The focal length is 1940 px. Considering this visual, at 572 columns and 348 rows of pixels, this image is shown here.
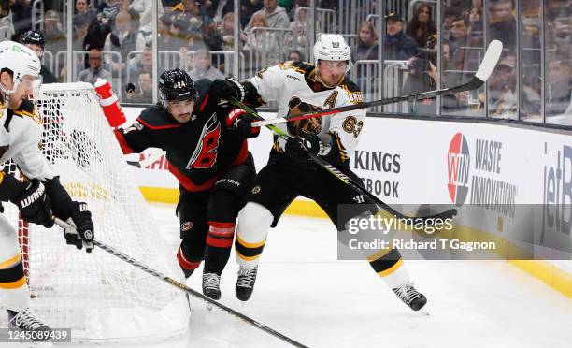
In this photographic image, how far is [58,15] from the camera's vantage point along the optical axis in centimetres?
1532

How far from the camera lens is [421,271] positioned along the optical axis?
375 inches

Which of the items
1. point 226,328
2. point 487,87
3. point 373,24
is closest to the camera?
point 226,328

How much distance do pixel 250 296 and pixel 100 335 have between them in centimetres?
94

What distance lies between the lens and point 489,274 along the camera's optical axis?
30.5 feet

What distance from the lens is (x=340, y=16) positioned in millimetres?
13004

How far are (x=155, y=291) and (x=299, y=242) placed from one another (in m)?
3.82

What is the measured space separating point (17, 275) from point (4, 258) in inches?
4.3

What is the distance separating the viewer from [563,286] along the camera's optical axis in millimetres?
8454

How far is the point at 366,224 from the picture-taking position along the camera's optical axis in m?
7.82

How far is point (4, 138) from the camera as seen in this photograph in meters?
6.18

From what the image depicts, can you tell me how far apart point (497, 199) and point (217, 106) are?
2.60 metres

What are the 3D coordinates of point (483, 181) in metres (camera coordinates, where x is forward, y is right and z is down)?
(10.03, 1.02, 0.04)

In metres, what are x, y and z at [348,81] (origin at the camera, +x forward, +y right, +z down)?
(7.94, 0.25, -0.38)

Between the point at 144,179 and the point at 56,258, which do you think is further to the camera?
the point at 144,179

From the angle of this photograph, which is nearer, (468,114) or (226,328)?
(226,328)

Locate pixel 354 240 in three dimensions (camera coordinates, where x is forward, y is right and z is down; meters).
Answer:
(8.09, 0.29, 0.28)

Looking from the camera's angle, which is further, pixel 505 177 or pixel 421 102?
pixel 421 102

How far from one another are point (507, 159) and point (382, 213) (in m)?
2.12

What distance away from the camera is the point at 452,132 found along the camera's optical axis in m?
10.8

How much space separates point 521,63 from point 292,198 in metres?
2.48

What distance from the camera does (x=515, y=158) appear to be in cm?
944

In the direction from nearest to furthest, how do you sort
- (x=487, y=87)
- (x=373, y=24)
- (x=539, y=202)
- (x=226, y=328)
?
1. (x=226, y=328)
2. (x=539, y=202)
3. (x=487, y=87)
4. (x=373, y=24)
